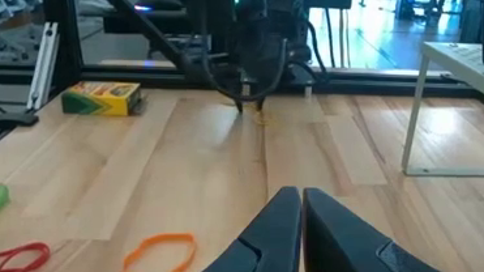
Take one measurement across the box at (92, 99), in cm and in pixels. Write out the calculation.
Physical span ≈ 11.1 cm
Edges: (61, 99), (140, 99)
Span in pixels = 140 - 61 = 79 px
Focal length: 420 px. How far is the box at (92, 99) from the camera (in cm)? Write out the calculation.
Depth = focal length * physical span / span in pixels = 420 * 11.1 / 79 = 59.0 cm
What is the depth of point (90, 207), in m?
0.404
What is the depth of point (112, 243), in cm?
35.8
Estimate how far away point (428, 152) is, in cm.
55.1
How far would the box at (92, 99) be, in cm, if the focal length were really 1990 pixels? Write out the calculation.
Depth = focal length * physical span / span in pixels = 1990 * 11.1 / 79 = 279.6 cm
